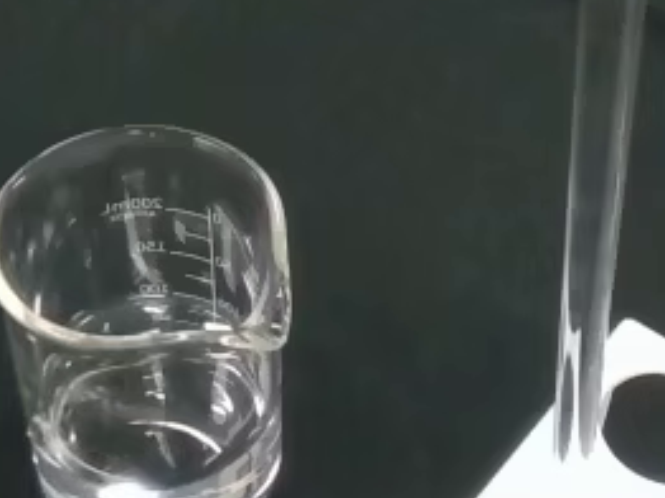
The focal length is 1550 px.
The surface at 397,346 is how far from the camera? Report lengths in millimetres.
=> It's about 464 mm away.
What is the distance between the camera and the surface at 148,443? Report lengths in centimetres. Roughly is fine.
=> Depth: 38 cm.
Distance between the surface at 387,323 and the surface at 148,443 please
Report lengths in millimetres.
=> About 113 mm.
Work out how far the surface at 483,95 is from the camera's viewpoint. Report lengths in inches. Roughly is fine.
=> Roughly 21 in from the viewpoint.
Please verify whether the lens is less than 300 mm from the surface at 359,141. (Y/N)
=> N
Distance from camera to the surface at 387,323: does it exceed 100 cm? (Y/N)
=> N
